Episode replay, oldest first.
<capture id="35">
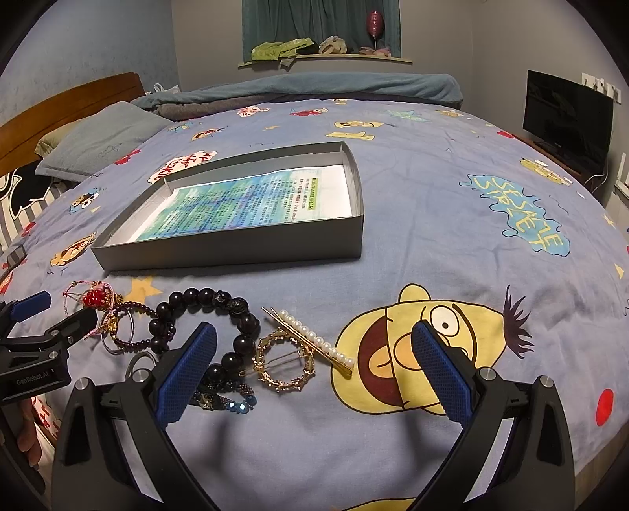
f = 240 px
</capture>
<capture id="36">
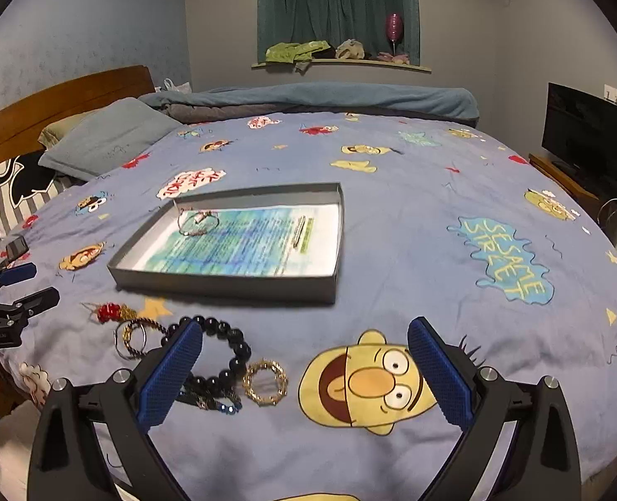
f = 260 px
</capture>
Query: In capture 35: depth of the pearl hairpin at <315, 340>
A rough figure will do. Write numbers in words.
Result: fourteen centimetres
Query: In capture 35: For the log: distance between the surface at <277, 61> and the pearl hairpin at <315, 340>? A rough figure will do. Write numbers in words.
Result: two hundred forty centimetres
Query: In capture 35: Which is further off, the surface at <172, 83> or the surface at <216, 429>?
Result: the surface at <172, 83>
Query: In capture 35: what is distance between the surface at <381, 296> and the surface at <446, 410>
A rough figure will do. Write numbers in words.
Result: nine centimetres
